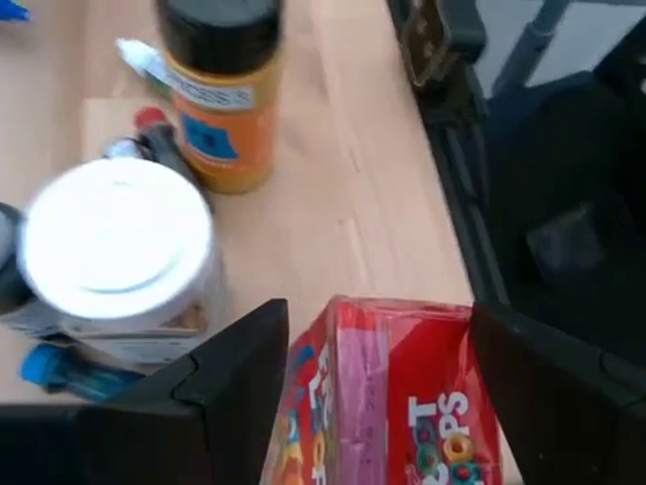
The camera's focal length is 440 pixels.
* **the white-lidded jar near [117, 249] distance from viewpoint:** 11.5 centimetres
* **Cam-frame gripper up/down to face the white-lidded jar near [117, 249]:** up
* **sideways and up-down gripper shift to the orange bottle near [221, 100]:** 5.7 centimetres left and 5.1 centimetres up
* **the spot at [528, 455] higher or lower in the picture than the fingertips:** lower
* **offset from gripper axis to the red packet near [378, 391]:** 0.2 centimetres left and 0.8 centimetres down
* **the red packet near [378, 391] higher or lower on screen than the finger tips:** lower
